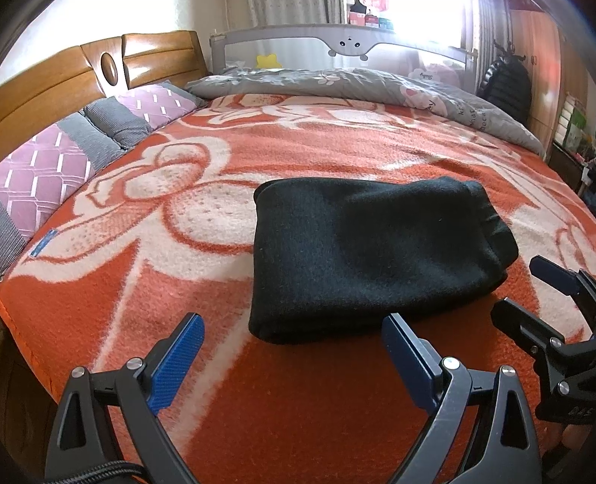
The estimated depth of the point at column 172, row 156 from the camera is 19.0 in.
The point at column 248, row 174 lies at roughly 14.7 in from the camera.
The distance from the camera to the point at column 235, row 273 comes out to 8.9 in.
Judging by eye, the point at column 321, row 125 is 21.6 in from the camera.
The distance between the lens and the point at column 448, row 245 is 6.4 in.
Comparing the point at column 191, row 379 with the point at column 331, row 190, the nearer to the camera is the point at column 191, row 379.
